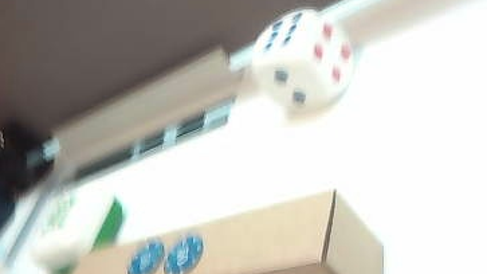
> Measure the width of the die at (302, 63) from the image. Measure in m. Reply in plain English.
The die at (302, 63) has a width of 0.105 metres.
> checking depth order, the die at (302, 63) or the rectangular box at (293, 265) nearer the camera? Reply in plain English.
Looking at the die at (302, 63) and the rectangular box at (293, 265), what sits nearer the lens is the rectangular box.
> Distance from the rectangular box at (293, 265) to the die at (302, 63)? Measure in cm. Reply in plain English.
The distance separating the die at (302, 63) and the rectangular box at (293, 265) is roughly 26.0 centimetres.
